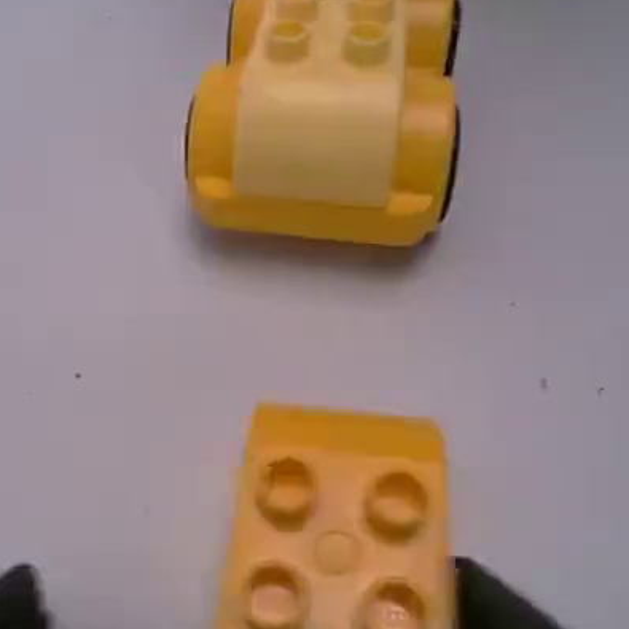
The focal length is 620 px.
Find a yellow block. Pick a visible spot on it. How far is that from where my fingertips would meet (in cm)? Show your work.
Where the fingertips would meet: at (242, 596), depth ≈ 9.5 cm
Yellow block: at (333, 628), depth ≈ 8.1 cm
Forward = object depth - fingertip depth = 8.1 - 9.5 = -1.4 cm
Right of the fingertips ≈ 1.2 cm
Down from the fingertips ≈ -0.1 cm
Total distance = sqrt(forward^2 + right^2 + down^2) = sqrt((-1.4)^2 + 1.2^2 + (-0.1)^2) = 1.8 cm
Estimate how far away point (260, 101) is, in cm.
12.5
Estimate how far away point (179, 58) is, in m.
0.20
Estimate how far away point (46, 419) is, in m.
0.13
